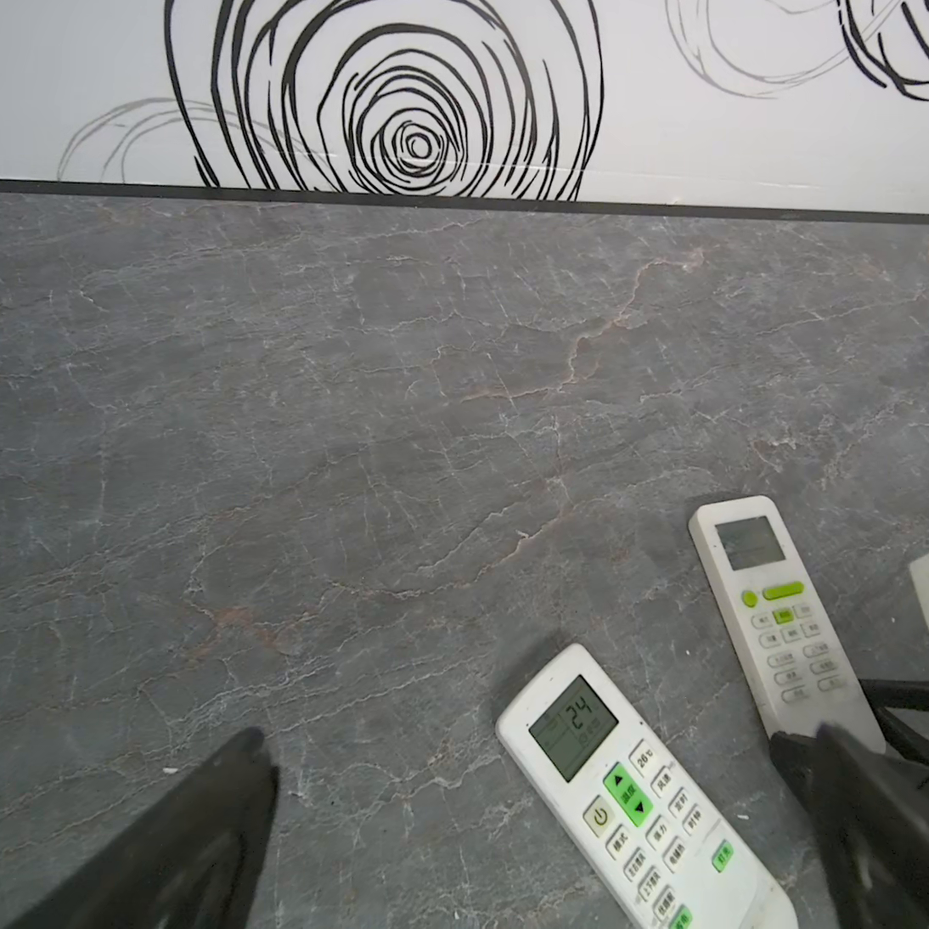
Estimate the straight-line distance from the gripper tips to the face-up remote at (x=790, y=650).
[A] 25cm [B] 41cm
A
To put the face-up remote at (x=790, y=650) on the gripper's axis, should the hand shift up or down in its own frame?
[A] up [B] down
B
